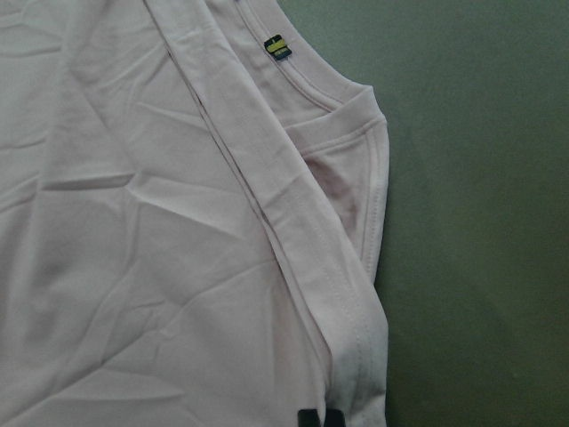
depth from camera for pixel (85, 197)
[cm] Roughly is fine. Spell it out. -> Twenty-four centimetres.
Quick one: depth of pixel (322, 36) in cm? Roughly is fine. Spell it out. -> Twenty-six centimetres.
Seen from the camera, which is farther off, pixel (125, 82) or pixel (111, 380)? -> Pixel (125, 82).
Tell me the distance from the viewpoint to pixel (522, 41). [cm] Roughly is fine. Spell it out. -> Twenty-four centimetres.
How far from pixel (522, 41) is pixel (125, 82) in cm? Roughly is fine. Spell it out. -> Twenty-four centimetres.
